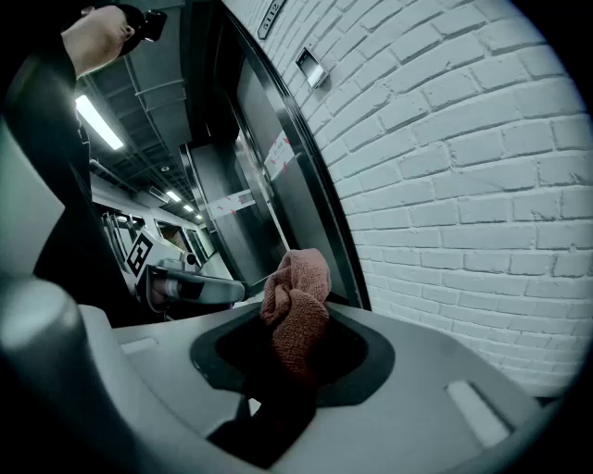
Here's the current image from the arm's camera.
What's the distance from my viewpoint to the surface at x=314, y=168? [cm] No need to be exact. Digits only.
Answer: 48
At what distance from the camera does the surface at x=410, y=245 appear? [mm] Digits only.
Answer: 338
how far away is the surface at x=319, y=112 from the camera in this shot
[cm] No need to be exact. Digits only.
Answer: 38
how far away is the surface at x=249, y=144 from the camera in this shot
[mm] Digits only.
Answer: 1251
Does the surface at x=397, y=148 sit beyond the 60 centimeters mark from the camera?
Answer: no
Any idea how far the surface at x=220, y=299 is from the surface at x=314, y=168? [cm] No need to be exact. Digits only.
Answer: 48
